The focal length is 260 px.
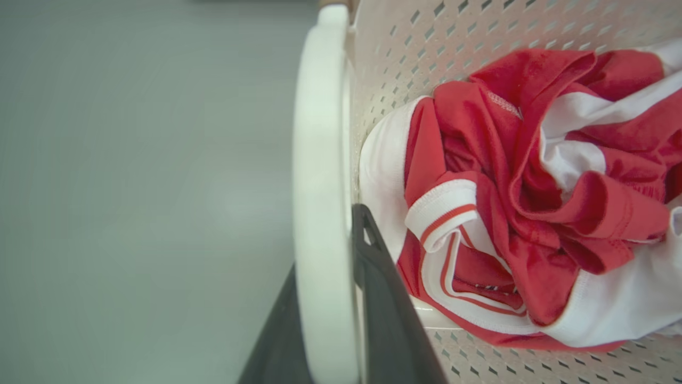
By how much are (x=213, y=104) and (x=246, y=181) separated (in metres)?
0.11

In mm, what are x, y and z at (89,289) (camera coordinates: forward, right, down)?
(313, -320, 111)

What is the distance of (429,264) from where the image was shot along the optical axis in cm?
15.7

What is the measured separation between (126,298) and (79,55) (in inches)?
12.78

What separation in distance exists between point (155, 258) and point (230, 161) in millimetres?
156

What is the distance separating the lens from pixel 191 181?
33.6 centimetres

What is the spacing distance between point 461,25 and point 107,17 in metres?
0.45

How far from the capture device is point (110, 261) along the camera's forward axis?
1.043 feet

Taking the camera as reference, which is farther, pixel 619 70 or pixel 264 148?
pixel 264 148

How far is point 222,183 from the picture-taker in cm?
34.1

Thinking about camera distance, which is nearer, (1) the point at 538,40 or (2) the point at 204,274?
(1) the point at 538,40

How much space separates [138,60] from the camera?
1.086 feet

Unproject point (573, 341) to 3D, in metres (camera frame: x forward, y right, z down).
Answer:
(0.144, 0.133, 0.080)

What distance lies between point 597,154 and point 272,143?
0.32 metres

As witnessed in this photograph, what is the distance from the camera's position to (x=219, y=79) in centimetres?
34.6

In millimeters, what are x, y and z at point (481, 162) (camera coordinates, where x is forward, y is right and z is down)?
(160, 86, -24)

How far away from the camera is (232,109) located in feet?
1.14

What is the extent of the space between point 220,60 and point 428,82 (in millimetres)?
301

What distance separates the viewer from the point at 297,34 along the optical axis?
35.8 centimetres

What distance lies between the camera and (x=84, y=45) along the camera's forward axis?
0.32m

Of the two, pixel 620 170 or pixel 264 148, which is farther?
pixel 264 148
